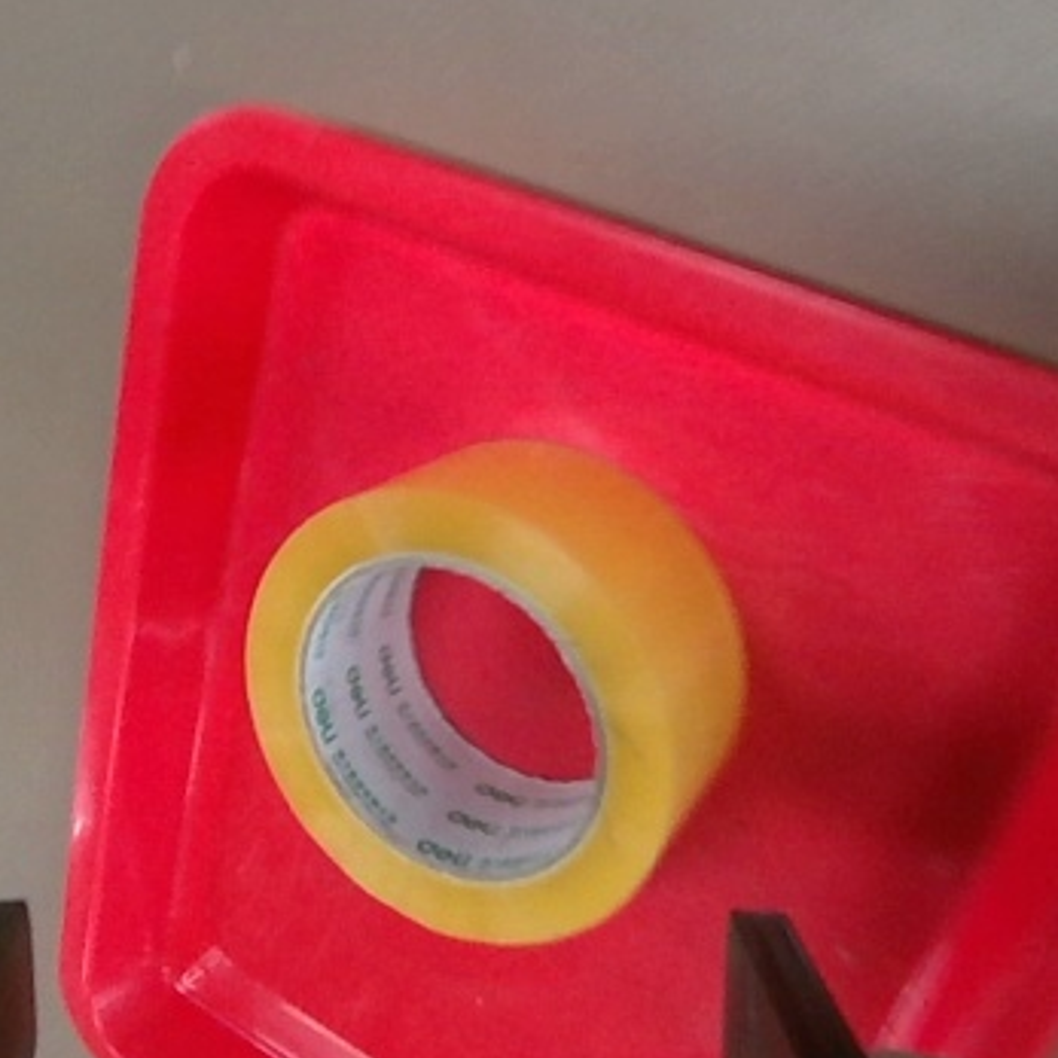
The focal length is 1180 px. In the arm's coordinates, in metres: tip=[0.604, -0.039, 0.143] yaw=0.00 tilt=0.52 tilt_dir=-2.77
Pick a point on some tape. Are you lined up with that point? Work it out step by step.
Tape: at (492, 852)
Spot straight below the gripper: (622, 677)
Offset right in the image ≈ -0.036 m
Offset up in the image ≈ -0.059 m
Image right, in the arm's axes = (cos(yaw), sin(yaw)) = (cos(0.00), sin(0.00)) = (1.000, 0.000)
Image up, in the arm's axes = (-sin(yaw), cos(yaw)) = (0.000, 1.000)
Move = offset right × image right + offset up × image up = -0.036 × (1.000, 0.000) + (-0.059) × (0.000, 1.000) = (-0.036, -0.059) m
Target = tip + move = (0.604, -0.039) + (-0.036, -0.059) = (0.568, -0.098) m
Distance to move = √((-0.036)² + (-0.059)²) = 0.069 m
Lined up (within 0.02 m)? 0.069 ≥ 0.02, so no
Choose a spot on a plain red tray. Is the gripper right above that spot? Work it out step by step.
Plain red tray: at (1025, 596)
Spot straight below the gripper: (622, 677)
Offset right in the image ≈ 0.072 m
Offset up in the image ≈ 0.013 m
Image right, in the arm's axes = (cos(yaw), sin(yaw)) = (cos(0.00), sin(0.00)) = (1.000, 0.000)
Image up, in the arm's axes = (-sin(yaw), cos(yaw)) = (0.000, 1.000)
Move = offset right × image right + offset up × image up = 0.072 × (1.000, 0.000) + 0.013 × (0.000, 1.000) = (0.072, 0.013) m
Target = tip + move = (0.604, -0.039) + (0.072, 0.013) = (0.676, -0.026) m
Distance to move = √(0.072² + 0.013²) = 0.073 m
Lined up (within 0.02 m)? 0.073 ≥ 0.02, so no
